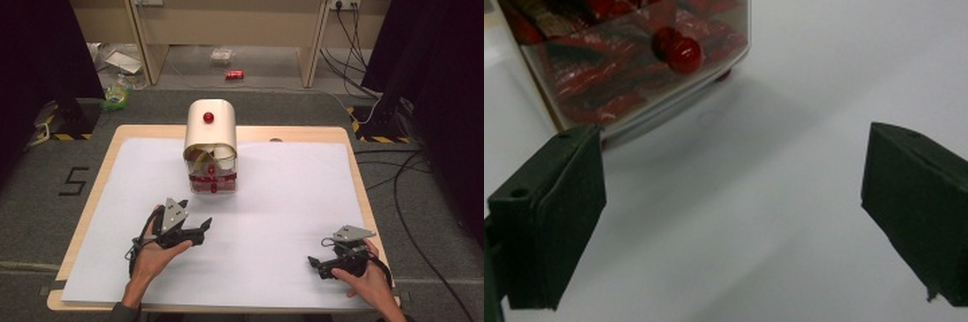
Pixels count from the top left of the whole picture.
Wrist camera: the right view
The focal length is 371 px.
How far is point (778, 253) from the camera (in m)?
0.158
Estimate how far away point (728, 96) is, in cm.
23.4
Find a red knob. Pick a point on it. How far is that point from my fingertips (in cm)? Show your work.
Where the fingertips would meet: at (737, 142), depth ≈ 11.4 cm
Red knob: at (680, 53), depth ≈ 16.7 cm
Ahead = object depth - fingertip depth = 16.7 - 11.4 = 5.3 cm
Right of the fingertips ≈ -2.1 cm
Down from the fingertips ≈ -3.6 cm
Straight-line distance = √(ahead² + right² + down²) = √(5.3² + (-2.1)² + (-3.6)²) = 6.7 cm
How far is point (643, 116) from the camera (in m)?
0.198
